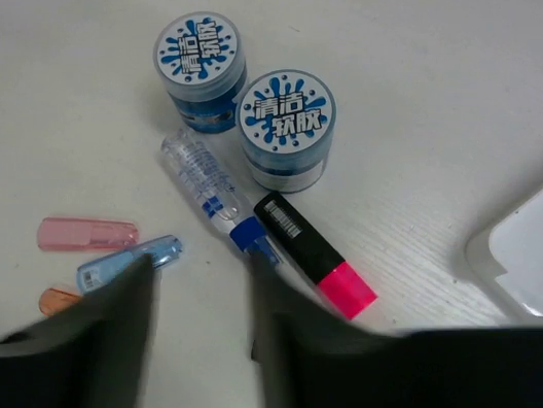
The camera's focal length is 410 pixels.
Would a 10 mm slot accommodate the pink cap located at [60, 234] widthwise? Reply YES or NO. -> NO
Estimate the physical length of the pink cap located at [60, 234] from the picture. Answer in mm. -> 83 mm
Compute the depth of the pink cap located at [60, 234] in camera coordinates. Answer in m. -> 0.323 m
